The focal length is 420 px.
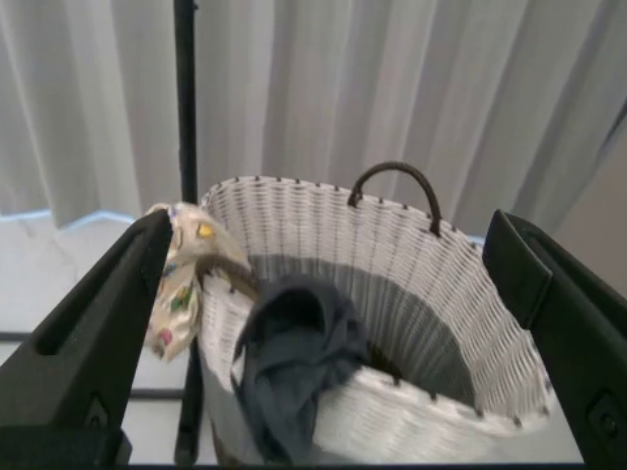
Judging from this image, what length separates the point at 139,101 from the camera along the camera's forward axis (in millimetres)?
1110

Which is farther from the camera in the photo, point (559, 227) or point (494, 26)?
point (559, 227)

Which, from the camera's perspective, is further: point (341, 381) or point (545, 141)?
point (545, 141)

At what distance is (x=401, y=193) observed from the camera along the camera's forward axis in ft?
4.294

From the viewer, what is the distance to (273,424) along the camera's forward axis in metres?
0.371

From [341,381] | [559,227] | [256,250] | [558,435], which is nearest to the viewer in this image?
[341,381]

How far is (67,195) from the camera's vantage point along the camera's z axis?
1.222 metres

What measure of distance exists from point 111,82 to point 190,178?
2.085 feet

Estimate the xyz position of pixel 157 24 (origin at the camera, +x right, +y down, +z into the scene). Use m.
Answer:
(-0.386, -0.521, 1.016)

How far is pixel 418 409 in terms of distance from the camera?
0.377 m

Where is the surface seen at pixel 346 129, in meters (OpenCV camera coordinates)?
(0.091, -0.295, 1.186)

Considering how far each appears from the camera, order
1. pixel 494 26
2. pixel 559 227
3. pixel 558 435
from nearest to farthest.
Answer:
pixel 558 435 → pixel 494 26 → pixel 559 227

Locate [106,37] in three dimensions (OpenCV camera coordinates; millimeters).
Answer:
(-514, -491, 1016)

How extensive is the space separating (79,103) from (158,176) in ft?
0.933

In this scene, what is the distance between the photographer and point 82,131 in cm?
115.8

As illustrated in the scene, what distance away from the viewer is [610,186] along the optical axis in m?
1.098

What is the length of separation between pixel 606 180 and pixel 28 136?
1.578 metres

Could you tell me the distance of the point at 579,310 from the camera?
0.152 m

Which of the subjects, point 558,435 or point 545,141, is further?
point 545,141

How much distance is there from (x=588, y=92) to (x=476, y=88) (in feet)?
1.090

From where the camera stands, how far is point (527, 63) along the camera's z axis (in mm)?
1125

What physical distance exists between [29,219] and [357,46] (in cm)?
105.6

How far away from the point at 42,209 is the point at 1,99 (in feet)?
1.090
